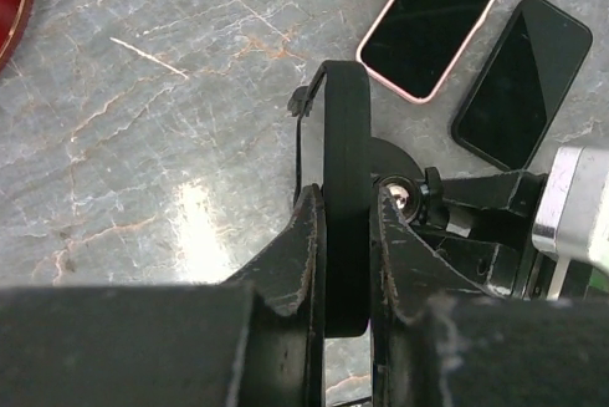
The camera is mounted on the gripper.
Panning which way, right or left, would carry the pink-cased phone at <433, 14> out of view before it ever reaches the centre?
left

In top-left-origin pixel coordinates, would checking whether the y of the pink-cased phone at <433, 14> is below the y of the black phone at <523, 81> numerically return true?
yes

